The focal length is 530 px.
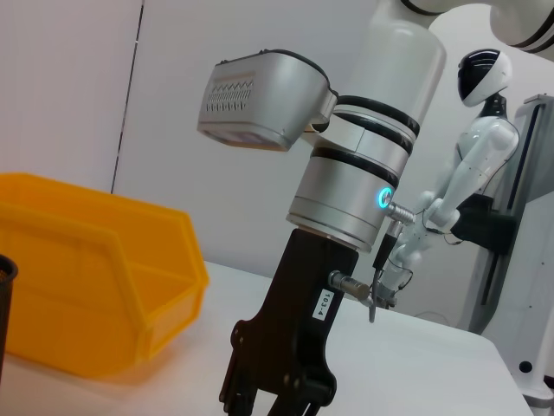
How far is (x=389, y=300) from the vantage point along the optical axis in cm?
187.1

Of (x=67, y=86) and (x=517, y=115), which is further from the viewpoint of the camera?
(x=517, y=115)

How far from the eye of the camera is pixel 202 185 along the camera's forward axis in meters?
0.817

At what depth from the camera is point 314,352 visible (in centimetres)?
32.1

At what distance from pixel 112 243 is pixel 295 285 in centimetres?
13.3

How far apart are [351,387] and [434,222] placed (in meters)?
1.370

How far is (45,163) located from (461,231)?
154.0 cm

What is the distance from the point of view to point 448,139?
87.09 inches

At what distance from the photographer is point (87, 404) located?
369 millimetres

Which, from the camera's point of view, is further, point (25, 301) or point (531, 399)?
point (531, 399)

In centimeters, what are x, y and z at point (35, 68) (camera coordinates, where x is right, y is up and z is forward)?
(-26.3, 15.9, 59.6)

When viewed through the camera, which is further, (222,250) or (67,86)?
(222,250)

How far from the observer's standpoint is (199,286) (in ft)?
1.589

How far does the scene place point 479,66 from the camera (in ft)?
6.071

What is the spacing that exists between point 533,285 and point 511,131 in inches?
20.82

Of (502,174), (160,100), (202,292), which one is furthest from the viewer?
(502,174)

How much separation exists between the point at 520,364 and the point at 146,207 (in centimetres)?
173.6

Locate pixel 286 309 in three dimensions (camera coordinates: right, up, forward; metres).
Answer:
(0.010, -0.061, 0.325)

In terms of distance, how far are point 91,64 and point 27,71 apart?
128mm

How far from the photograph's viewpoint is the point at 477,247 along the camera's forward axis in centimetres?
213.6

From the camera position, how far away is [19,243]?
0.387 m

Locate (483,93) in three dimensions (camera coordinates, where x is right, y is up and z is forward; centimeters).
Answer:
(73.5, 40.5, 184.2)

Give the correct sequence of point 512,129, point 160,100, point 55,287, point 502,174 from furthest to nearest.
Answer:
point 502,174 > point 512,129 > point 160,100 > point 55,287
